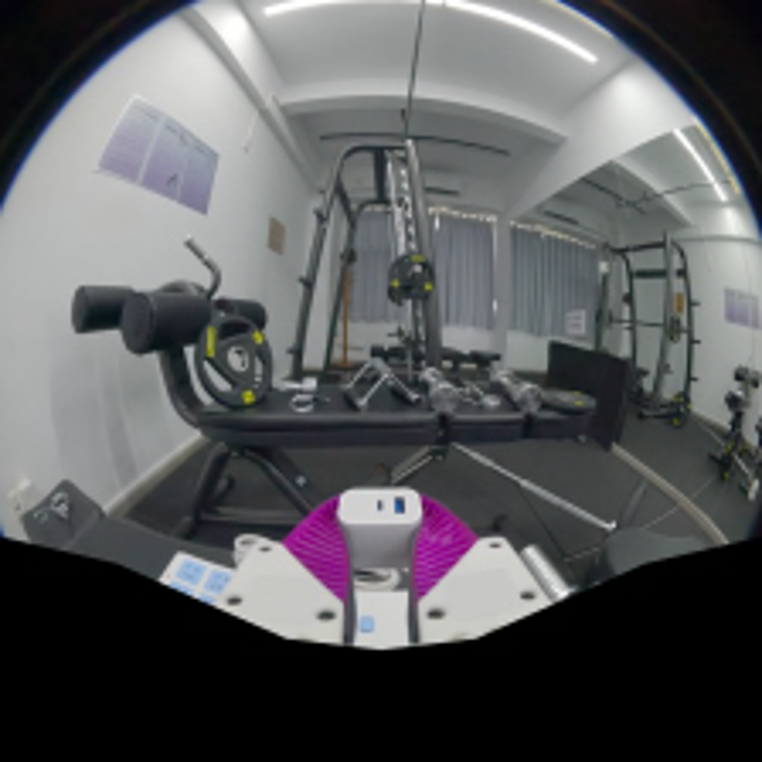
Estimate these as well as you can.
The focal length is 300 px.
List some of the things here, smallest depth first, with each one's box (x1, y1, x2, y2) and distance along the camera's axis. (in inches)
white cable: [354, 568, 401, 592]; 10.9 in
black weight bench: [71, 286, 589, 537]; 20.2 in
black weight plate: [541, 388, 595, 415]; 27.7 in
silver dumbbell: [490, 367, 541, 415]; 28.2 in
black weight plate: [194, 313, 272, 408]; 28.5 in
silver dumbbell: [418, 367, 463, 412]; 28.6 in
black weight plate: [388, 255, 435, 306]; 73.2 in
gray curtain: [350, 211, 493, 330]; 163.1 in
gray curtain: [510, 225, 599, 340]; 163.4 in

